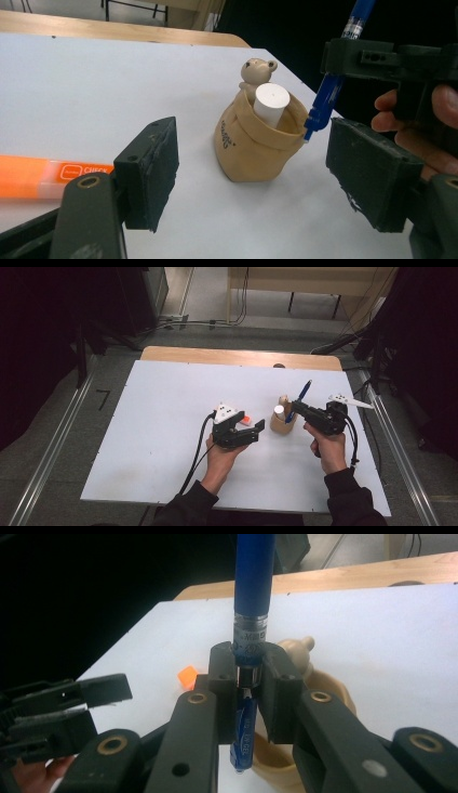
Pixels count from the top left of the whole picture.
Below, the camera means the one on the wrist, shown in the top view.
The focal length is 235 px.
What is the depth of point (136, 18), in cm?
196.1
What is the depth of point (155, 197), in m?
0.075
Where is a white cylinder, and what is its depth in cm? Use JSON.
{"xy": [270, 102], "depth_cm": 17.6}
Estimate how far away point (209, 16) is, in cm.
171.6
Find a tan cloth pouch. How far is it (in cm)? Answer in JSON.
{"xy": [254, 145], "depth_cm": 19.7}
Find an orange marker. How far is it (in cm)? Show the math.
Location: (43, 176)
Endpoints: (54, 199), (56, 161)
Apparent span = sqrt((56 - 54)**2 + (199 - 161)**2) = 38 px
Physical span ~ 2.5 cm
Depth = focal length * physical span / apparent span = 235 * 2.5 / 38 = 15.5 cm
